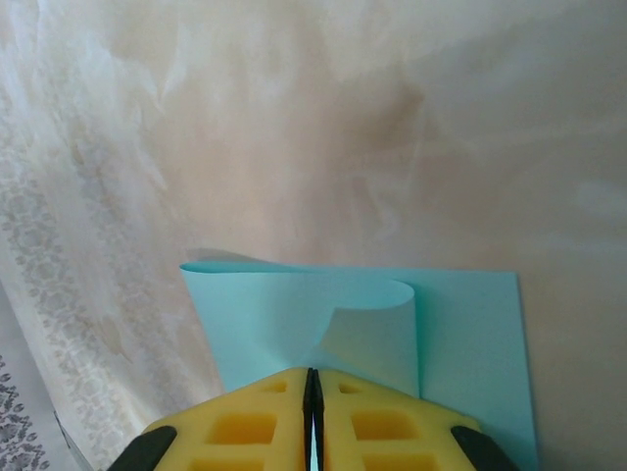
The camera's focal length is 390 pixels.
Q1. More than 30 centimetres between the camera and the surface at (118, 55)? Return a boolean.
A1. False

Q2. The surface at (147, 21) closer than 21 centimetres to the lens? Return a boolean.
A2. True

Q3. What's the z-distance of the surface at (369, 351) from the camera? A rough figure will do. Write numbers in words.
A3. Eight centimetres

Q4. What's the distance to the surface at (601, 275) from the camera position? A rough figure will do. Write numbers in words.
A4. Five centimetres

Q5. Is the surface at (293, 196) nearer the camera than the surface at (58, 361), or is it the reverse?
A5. The surface at (293, 196)

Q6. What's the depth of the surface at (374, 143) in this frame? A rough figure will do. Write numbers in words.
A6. Six centimetres

